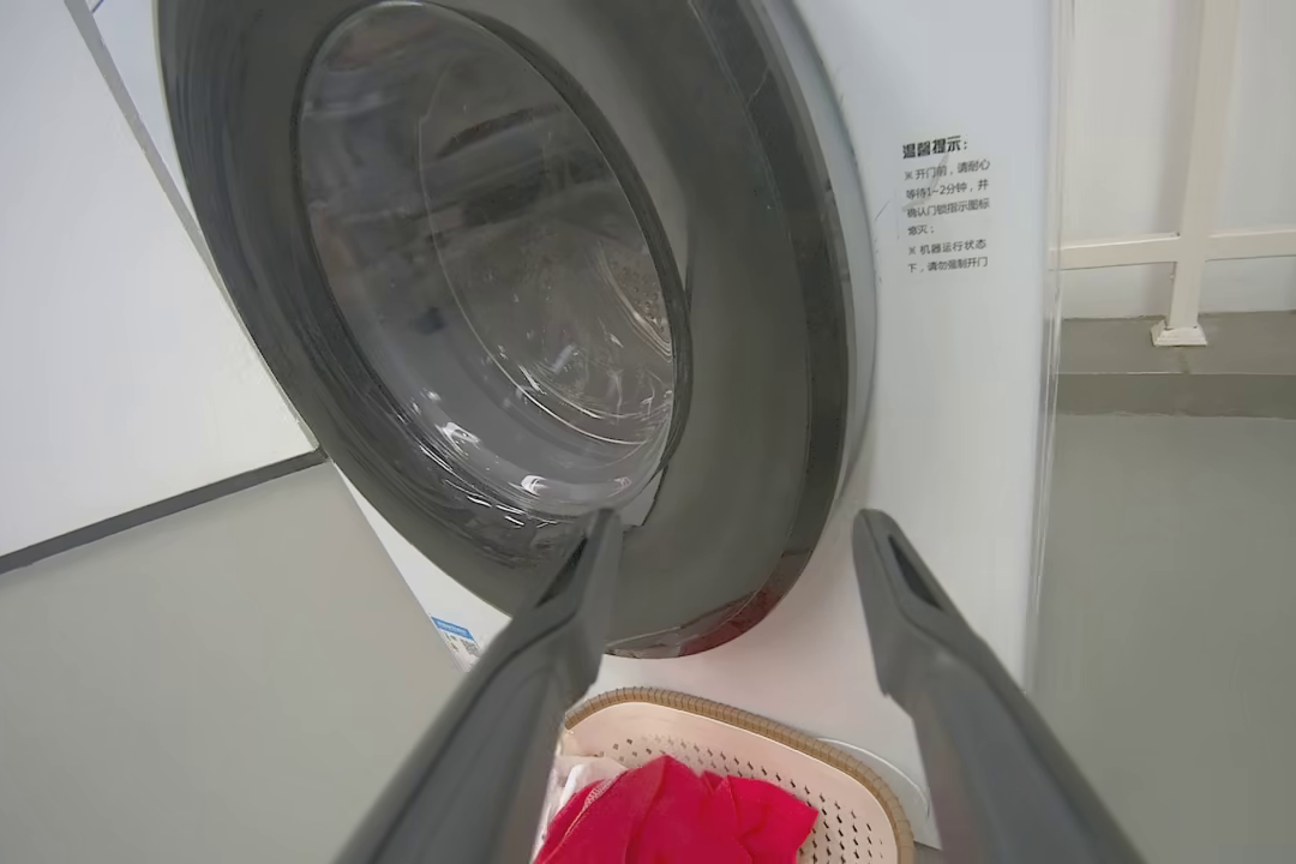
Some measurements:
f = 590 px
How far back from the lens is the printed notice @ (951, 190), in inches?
8.5 inches
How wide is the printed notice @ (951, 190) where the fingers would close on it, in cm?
3.4 centimetres
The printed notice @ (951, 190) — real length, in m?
0.049 metres
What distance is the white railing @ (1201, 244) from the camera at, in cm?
91.4 centimetres
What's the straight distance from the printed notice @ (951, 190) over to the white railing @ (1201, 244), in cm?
101.5 centimetres
